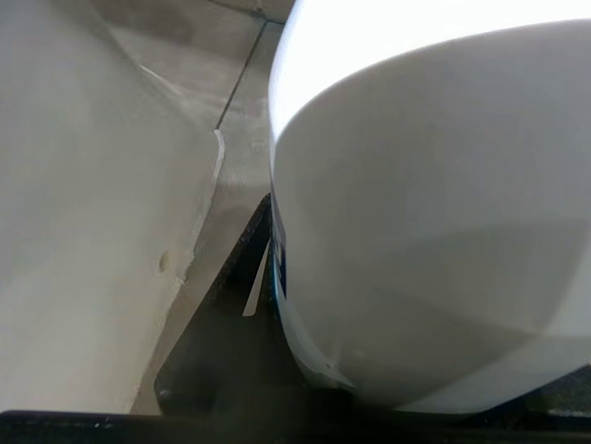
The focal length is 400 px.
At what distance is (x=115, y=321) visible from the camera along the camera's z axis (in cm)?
29.6

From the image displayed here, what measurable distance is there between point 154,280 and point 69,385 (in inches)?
3.46

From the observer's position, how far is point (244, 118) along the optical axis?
38.0cm

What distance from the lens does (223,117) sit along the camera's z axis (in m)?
0.380

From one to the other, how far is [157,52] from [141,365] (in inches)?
11.34

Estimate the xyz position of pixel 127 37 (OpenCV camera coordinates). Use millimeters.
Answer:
(-164, -180, 399)

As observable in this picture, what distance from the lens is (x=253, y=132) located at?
0.377 m

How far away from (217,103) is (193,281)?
0.554 ft

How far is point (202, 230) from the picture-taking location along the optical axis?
0.353 metres

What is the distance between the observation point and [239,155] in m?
0.371

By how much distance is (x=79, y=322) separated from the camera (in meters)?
0.280

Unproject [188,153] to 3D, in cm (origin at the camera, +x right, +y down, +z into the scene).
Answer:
(-9.4, -6.1, 35.7)

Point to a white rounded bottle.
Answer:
[487, 184]

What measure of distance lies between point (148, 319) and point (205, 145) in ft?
0.514

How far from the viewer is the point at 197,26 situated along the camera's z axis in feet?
1.338
